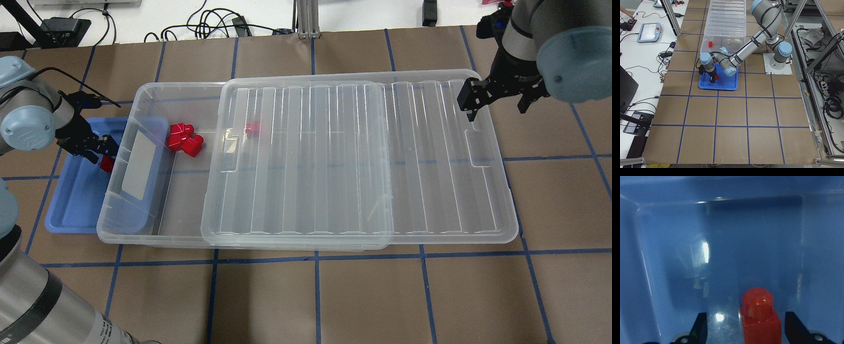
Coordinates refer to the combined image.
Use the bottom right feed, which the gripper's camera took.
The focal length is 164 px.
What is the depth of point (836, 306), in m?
0.194
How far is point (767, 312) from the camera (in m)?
0.151
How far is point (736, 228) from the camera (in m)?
0.162
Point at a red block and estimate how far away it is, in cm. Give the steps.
Pixel: (760, 317)
Endpoints: (740, 316), (777, 315)
Size in pixels = sqrt((777 - 740)**2 + (316 - 315)**2) = 37 px
Real size ~ 3.7 cm
Distance = focal length * real size / size in pixels = 164 * 3.7 / 37 = 16.4 cm
